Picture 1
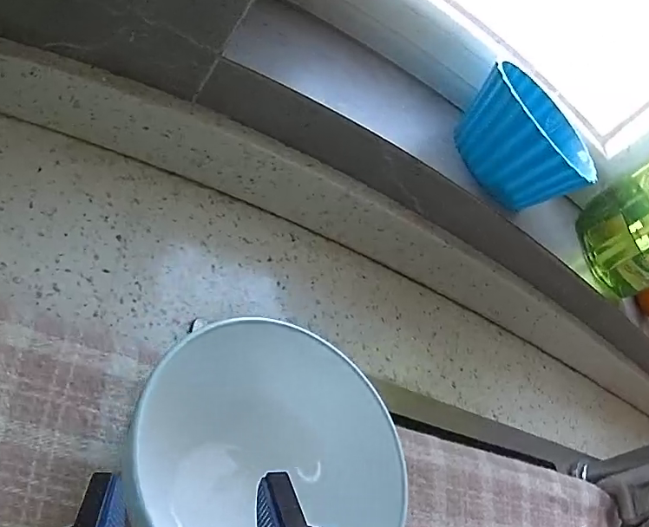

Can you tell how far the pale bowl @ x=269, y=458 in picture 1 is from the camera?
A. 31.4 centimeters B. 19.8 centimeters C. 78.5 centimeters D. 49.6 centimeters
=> B
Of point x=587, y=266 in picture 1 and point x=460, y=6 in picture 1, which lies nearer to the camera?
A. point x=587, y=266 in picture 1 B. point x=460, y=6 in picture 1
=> B
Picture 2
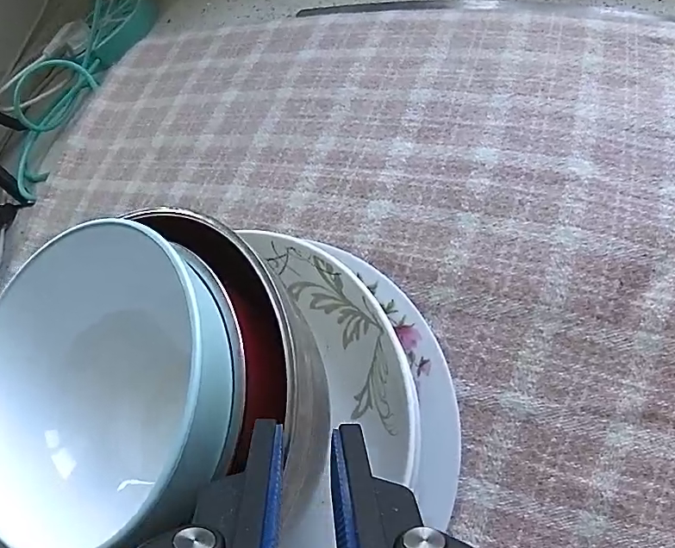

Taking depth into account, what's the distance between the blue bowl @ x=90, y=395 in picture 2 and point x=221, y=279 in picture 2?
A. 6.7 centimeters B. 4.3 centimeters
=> A
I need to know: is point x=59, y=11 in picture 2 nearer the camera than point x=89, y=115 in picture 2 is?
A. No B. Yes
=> A
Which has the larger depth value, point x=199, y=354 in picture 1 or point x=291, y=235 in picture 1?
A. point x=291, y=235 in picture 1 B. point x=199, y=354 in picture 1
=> A
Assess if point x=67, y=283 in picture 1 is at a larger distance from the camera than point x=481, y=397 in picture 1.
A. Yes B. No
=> B
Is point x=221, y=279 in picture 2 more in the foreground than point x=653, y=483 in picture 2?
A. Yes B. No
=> A
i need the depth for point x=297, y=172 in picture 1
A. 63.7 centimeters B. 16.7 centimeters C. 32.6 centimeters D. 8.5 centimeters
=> C
